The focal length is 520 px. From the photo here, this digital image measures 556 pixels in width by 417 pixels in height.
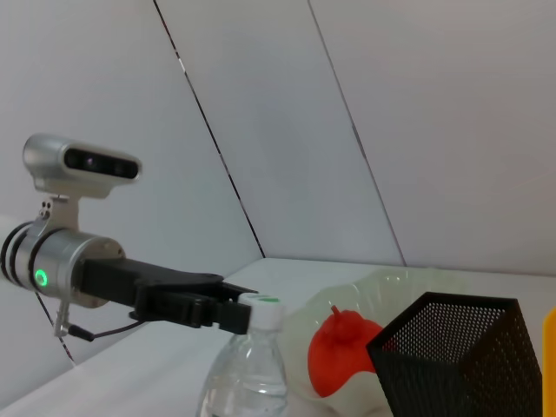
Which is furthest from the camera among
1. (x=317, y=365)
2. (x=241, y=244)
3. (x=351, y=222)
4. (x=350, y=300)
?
(x=241, y=244)

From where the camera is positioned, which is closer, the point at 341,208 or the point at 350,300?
the point at 350,300

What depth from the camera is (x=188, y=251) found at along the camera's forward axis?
1.02 metres

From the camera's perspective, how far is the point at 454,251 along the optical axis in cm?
66.6

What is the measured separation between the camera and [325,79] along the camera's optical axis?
2.367 feet

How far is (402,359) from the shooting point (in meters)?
0.33

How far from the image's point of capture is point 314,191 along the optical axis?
85.0 cm

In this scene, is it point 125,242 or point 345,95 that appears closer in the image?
point 345,95

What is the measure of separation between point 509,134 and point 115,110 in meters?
0.68

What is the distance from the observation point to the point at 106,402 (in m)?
0.70

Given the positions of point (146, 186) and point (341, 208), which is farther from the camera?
point (146, 186)

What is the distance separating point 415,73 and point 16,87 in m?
0.65

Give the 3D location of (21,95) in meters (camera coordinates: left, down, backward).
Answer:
(0.431, -0.189, -0.873)

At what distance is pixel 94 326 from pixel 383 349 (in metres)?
0.72

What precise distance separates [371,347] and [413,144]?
35.9 centimetres

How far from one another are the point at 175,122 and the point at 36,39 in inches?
10.40

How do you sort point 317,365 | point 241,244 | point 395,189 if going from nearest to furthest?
point 317,365 → point 395,189 → point 241,244

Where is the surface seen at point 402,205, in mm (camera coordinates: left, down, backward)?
(-159, -6, -704)

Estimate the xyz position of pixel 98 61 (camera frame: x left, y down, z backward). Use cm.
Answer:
(32.5, -26.1, -93.2)

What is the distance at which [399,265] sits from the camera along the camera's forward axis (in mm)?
762

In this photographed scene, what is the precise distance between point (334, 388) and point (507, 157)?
0.975 ft

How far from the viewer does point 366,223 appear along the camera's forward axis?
0.78 metres

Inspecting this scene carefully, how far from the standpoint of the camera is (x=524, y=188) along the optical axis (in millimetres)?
554
